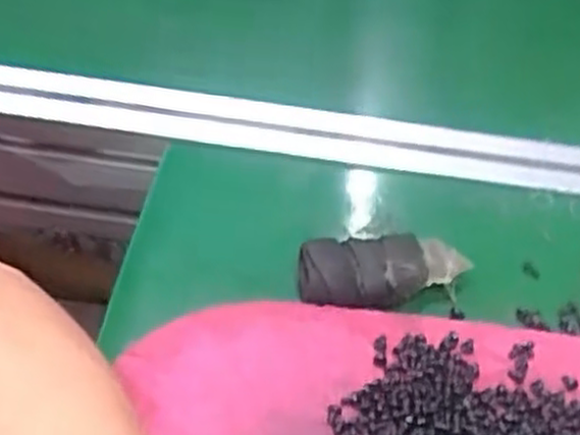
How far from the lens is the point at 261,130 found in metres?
0.419

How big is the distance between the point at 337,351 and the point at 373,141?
15.0cm

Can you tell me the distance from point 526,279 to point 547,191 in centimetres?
6.0

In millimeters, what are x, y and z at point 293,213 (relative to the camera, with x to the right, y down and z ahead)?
(1, -2, 378)

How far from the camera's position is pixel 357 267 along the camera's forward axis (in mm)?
319

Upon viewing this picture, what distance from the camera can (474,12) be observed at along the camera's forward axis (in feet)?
2.870

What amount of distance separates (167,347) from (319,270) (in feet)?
0.217

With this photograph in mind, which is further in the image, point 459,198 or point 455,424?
point 459,198

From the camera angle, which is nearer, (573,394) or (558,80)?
(573,394)

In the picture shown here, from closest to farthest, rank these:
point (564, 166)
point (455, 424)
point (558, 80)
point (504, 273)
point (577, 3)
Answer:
point (455, 424) < point (504, 273) < point (564, 166) < point (577, 3) < point (558, 80)

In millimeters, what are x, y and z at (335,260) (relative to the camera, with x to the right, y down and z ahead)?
(18, 17, 321)

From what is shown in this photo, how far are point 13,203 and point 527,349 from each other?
0.293 m

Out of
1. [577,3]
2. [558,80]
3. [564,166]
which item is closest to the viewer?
[564,166]

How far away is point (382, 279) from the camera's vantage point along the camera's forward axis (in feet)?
1.056

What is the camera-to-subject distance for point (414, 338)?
307mm

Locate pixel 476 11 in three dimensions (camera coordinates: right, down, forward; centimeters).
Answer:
(20.5, -22.7, 88.0)

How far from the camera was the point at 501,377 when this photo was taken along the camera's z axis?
30.0 centimetres

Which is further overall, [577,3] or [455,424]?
[577,3]

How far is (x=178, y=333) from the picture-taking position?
0.303 metres

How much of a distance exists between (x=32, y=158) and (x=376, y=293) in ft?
0.695

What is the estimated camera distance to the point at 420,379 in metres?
0.295

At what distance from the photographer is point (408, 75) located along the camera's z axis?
3.173ft

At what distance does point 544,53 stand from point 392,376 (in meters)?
0.883
